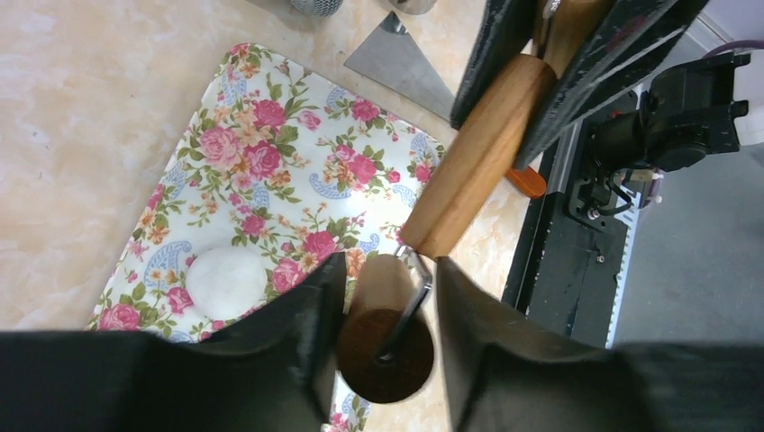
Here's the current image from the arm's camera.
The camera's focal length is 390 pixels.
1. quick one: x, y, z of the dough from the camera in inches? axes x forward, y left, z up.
[10.9, 4.5, -1.8]
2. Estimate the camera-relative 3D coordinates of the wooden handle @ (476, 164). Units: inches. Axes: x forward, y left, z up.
[6.0, -1.3, 0.8]
